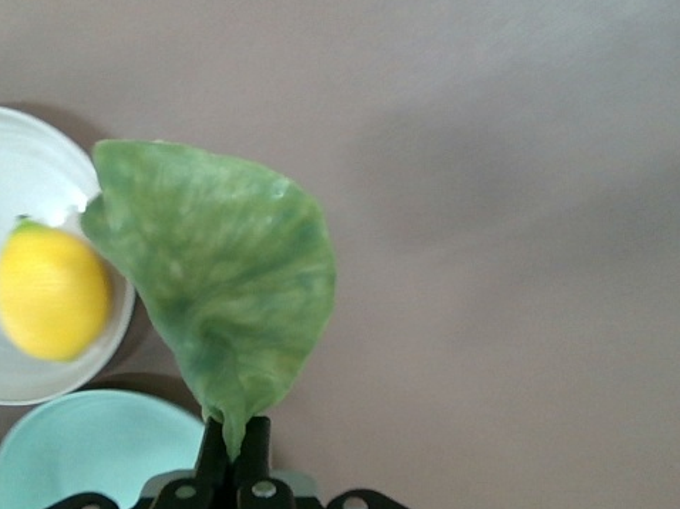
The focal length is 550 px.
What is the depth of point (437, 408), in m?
0.347
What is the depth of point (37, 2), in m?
0.342
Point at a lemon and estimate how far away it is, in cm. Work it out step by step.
Position in the image: (51, 282)
Endpoints: (31, 355), (71, 235)
Size in pixels = sqrt((71 - 31)^2 + (355 - 235)^2) = 126 px
Actual size ≈ 7.3 cm
Depth = focal length * actual size / size in pixels = 550 * 7.3 / 126 = 31.9 cm
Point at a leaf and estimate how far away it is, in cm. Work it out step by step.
Position in the image: (219, 240)
Endpoints: (151, 142), (301, 370)
Size in pixels = sqrt((301 - 151)^2 + (370 - 142)^2) = 273 px
Actual size ≈ 8.2 cm
Depth = focal length * actual size / size in pixels = 550 * 8.2 / 273 = 16.5 cm
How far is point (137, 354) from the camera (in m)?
0.374
